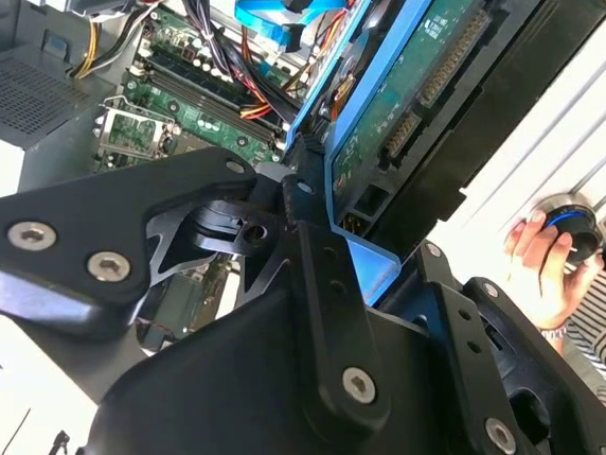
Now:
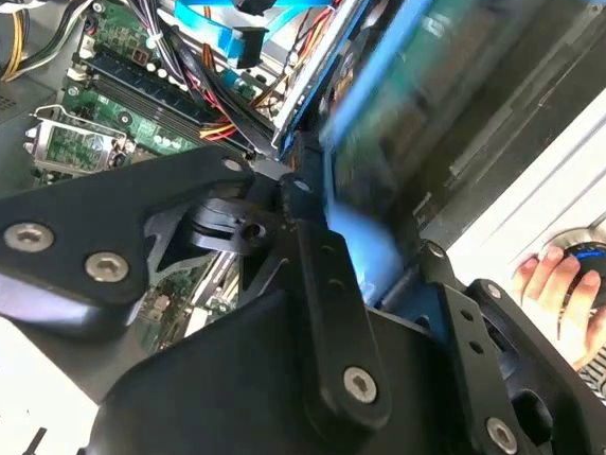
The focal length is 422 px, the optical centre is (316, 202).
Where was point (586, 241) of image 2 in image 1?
[567, 204]
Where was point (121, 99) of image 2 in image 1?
[171, 90]
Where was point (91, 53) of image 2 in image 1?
[150, 52]
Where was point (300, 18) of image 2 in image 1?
[318, 19]
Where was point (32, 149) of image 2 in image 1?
[99, 134]
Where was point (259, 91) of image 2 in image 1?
[285, 80]
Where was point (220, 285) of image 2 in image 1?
hidden
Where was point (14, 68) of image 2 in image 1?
[87, 67]
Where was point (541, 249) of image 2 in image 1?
[529, 214]
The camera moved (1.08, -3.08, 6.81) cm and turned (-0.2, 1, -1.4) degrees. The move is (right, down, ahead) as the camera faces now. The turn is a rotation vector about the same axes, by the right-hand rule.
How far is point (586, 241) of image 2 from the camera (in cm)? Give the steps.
Match in image 1: (567, 204)
Lens distortion: small
With the camera's turn undone = (567, 204) rotated by (0.2, -1, 1.4) degrees = (557, 208)
Shift in y = 208 − 241 = -33 px
Pixels from centre = 208 − 202 = 6 px
Depth = (focal length × move down − pixels from centre × move ahead) / shift = (422 × (-3.08) − 6 × 6.81) / (-33) = (-1299.76 − 40.86) / (-33) = -1340.62 / (-33) = 40.6 cm
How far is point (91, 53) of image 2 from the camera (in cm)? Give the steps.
Match in image 1: (150, 52)
Lens distortion: small
With the camera's turn undone = (150, 52) rotated by (0.2, -1, 1.4) degrees = (145, 45)
Shift in x = 145 − 91 = 54 px
Pixels from centre = 145 − 316 = -171 px
Depth = (focal length × move right − pixels from centre × move ahead) / shift = (422 × 1.08 − (-171) × 6.81) / 54 = (455.76 − (-1164.51)) / 54 = 1620.27 / 54 = 30.0 cm
